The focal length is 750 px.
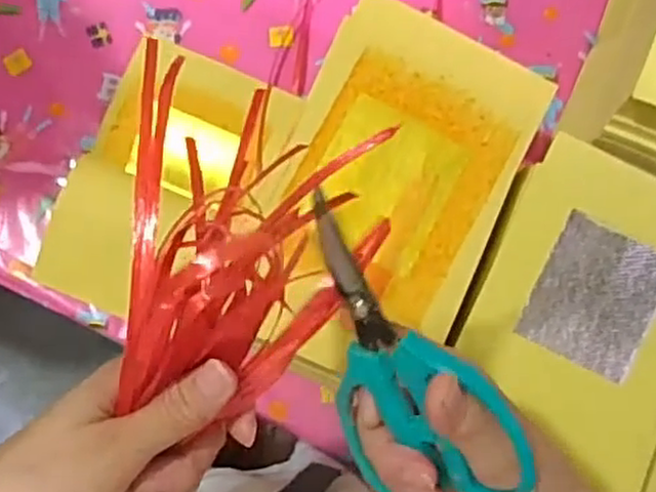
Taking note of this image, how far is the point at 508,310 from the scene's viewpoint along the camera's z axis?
0.545 metres

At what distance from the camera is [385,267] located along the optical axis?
51.9 cm

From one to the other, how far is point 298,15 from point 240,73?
0.241 feet

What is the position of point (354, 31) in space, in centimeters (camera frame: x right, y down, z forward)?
(1.9, -15.2, 54.3)

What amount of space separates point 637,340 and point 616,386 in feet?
0.124

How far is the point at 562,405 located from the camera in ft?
1.772

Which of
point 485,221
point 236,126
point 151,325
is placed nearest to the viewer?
point 151,325

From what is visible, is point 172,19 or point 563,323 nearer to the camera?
point 563,323

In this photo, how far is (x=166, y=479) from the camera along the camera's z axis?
12.06 inches

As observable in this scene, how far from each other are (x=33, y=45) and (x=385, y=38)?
12.43 inches

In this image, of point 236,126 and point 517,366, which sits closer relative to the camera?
point 517,366

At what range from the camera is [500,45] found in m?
0.678

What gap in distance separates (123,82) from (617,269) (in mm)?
432

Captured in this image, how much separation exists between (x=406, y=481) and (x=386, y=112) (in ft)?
0.977

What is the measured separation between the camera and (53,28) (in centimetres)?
66.0

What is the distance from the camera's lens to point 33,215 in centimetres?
64.2

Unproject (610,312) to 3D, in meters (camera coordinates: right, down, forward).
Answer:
(0.209, 0.050, 0.543)

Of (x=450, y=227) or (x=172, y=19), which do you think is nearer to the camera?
(x=450, y=227)

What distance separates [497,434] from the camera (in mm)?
289

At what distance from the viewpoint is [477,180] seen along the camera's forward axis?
0.529m

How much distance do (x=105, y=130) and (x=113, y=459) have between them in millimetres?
422

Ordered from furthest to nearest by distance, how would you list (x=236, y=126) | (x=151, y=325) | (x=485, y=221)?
(x=236, y=126)
(x=485, y=221)
(x=151, y=325)

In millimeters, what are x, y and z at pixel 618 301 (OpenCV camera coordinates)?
(215, 42, 544)
